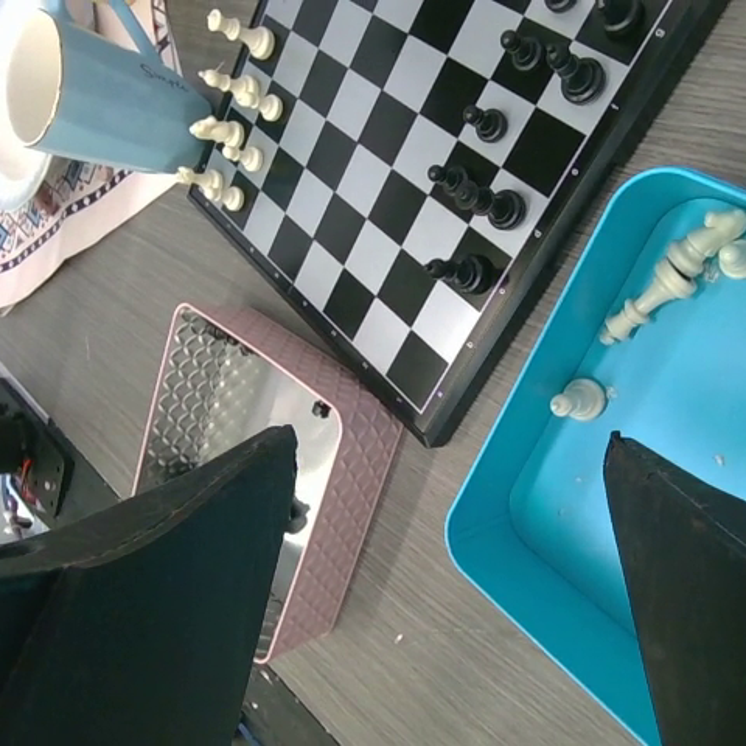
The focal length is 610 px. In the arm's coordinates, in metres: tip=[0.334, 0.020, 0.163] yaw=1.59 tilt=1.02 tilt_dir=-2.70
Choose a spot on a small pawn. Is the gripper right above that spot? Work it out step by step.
Small pawn: at (583, 397)
Going straight down, the gripper lands at: (637, 418)
Error right in the picture ≈ -0.021 m
Error up in the picture ≈ 0.009 m
Picture right, in the arm's axes = (cos(yaw), sin(yaw)) = (cos(1.59), sin(1.59)) = (-0.019, 1.000)
Picture up, in the arm's axes = (-sin(yaw), cos(yaw)) = (-1.000, -0.019)
Move = error right × picture right + error up × picture up = -0.021 × (-0.019, 1.000) + 0.009 × (-1.000, -0.019) = (-0.009, -0.021) m
New position = tip + move = (0.334, 0.020) + (-0.009, -0.021) = (0.325, -0.001) m
Distance to move = √((-0.009)² + (-0.021)²) = 0.023 m
Lined up (within 0.02 m)? 0.023 ≥ 0.02, so no
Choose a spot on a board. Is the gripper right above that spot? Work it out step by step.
Board: at (341, 221)
Going straight down, the gripper lands at: (637, 418)
Error right in the picture ≈ -0.170 m
Error up in the picture ≈ 0.110 m
Picture right, in the arm's axes = (cos(yaw), sin(yaw)) = (cos(1.59), sin(1.59)) = (-0.019, 1.000)
Picture up, in the arm's axes = (-sin(yaw), cos(yaw)) = (-1.000, -0.019)
Move = error right × picture right + error up × picture up = -0.170 × (-0.019, 1.000) + 0.110 × (-1.000, -0.019) = (-0.107, -0.172) m
New position = tip + move = (0.334, 0.020) + (-0.107, -0.172) = (0.227, -0.152) m
Distance to move = √((-0.107)² + (-0.172)²) = 0.203 m
Lined up (within 0.02 m)? 0.203 ≥ 0.02, so no
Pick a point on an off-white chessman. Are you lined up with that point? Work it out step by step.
Off-white chessman: at (258, 39)
Going straight down, the gripper lands at: (637, 418)
Error right in the picture ≈ -0.232 m
Error up in the picture ≈ 0.232 m
Picture right, in the arm's axes = (cos(yaw), sin(yaw)) = (cos(1.59), sin(1.59)) = (-0.019, 1.000)
Picture up, in the arm's axes = (-sin(yaw), cos(yaw)) = (-1.000, -0.019)
Move = error right × picture right + error up × picture up = -0.232 × (-0.019, 1.000) + 0.232 × (-1.000, -0.019) = (-0.228, -0.236) m
New position = tip + move = (0.334, 0.020) + (-0.228, -0.236) = (0.106, -0.216) m
Distance to move = √((-0.228)² + (-0.236)²) = 0.328 m
Lined up (within 0.02 m)? 0.328 ≥ 0.02, so no
